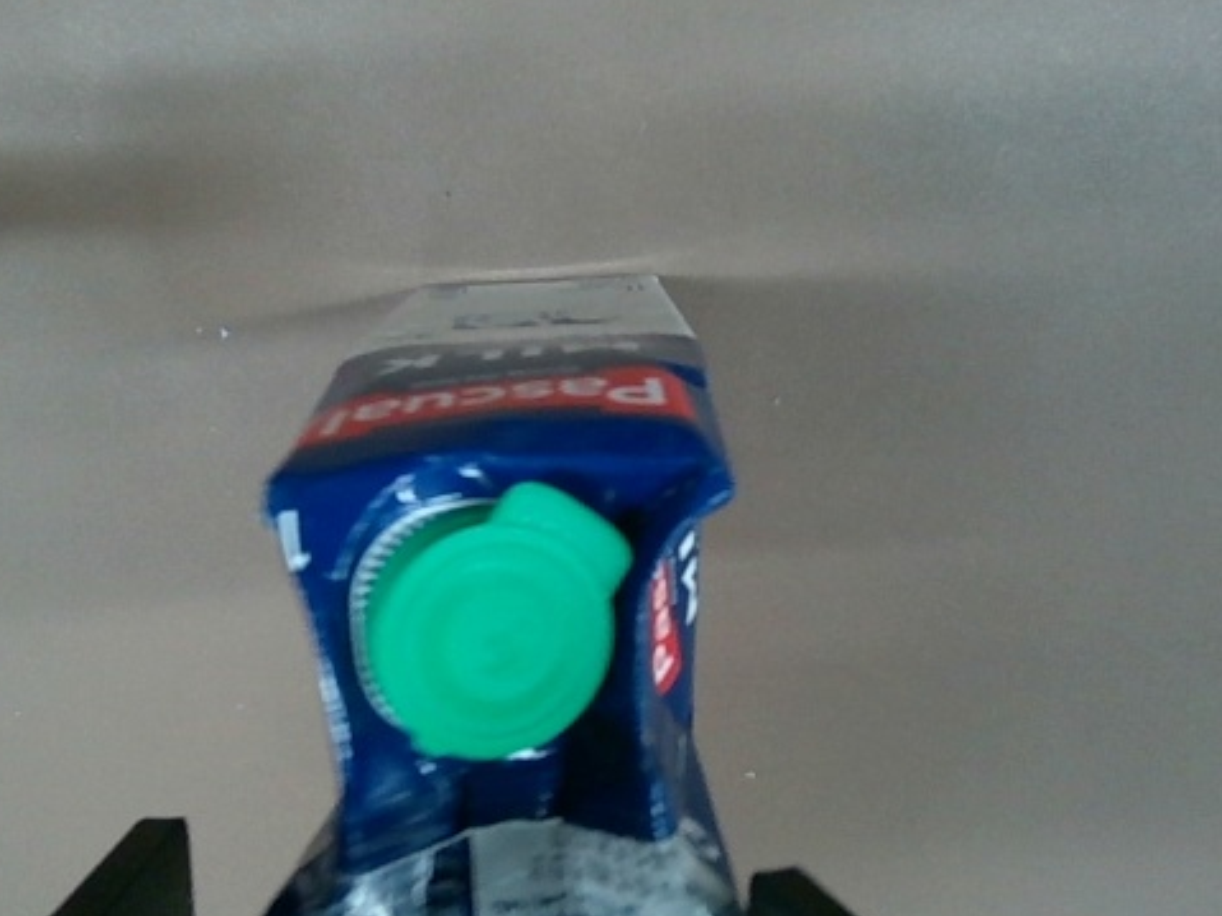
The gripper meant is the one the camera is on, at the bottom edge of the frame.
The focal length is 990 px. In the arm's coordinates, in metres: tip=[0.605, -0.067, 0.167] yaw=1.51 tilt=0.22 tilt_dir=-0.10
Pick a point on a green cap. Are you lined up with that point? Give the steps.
Green cap: pixel (491, 611)
Going straight down, the gripper lands at: (512, 539)
Gap right in the picture ≈ 0.005 m (measured parallel to the ground, though from here the point appears left of the landing spot)
Gap up in the picture ≈ 0.061 m (measured parallel to the ground, though from here the point appears below the landing spot)
Picture right, in the arm's axes = (cos(yaw), sin(yaw)) = (cos(1.51), sin(1.51)) = (0.061, 0.998)
Picture up, in the arm's axes = (-sin(yaw), cos(yaw)) = (-0.998, 0.061)
Move = gap right × picture right + gap up × picture up = 0.005 × (0.061, 0.998) + 0.061 × (-0.998, 0.061) = (-0.061, 0.009) m
New position = tip + move = (0.605, -0.067) + (-0.061, 0.009) = (0.544, -0.058) m
Length of the move = √((-0.061)² + 0.009²) = 0.062 m
Lined up (within 0.02 m)? 0.062 ≥ 0.02, so no
